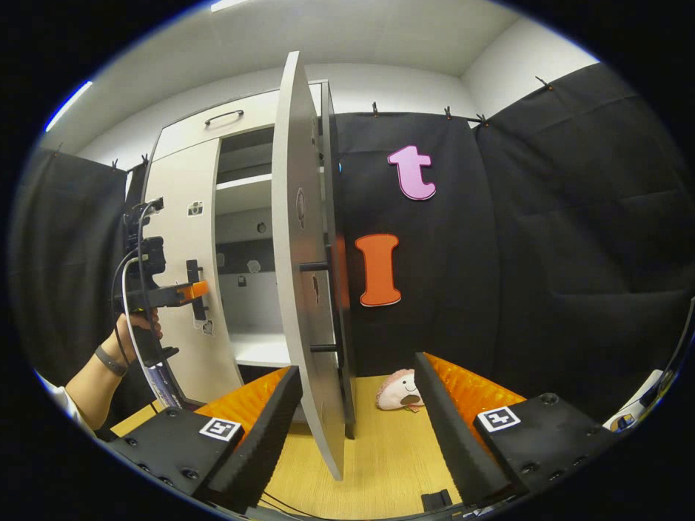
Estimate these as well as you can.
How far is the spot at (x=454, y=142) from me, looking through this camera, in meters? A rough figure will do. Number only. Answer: 0.72
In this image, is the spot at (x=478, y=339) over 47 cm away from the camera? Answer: yes
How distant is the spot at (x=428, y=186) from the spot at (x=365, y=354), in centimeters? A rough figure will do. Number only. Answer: 71
